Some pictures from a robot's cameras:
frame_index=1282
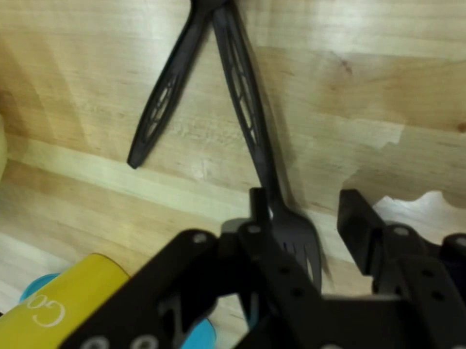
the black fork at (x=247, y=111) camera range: 16.4 cm.
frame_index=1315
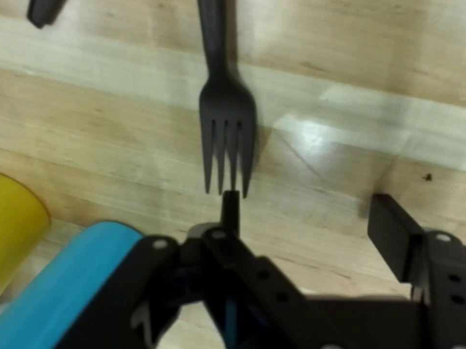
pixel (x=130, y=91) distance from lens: 16.7 cm.
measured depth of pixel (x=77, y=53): 16.2 cm.
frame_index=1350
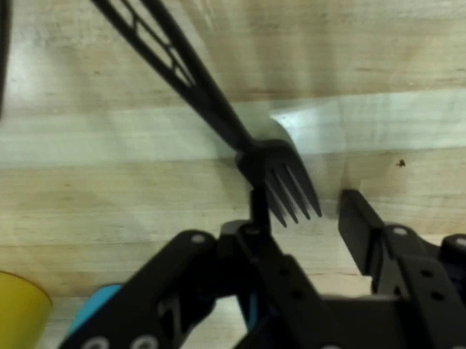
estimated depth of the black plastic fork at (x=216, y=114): 13.7 cm.
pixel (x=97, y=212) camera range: 18.5 cm.
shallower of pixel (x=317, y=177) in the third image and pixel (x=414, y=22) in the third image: Pixel (x=414, y=22) in the third image.
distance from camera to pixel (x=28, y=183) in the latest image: 17.6 cm.
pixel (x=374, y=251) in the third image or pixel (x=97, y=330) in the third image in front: Pixel (x=97, y=330) in the third image.
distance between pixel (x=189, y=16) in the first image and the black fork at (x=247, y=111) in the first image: 4.8 cm.
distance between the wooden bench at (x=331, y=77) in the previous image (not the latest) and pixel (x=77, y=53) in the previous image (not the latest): 11.2 cm.
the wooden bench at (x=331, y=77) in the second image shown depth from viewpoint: 13.8 cm.
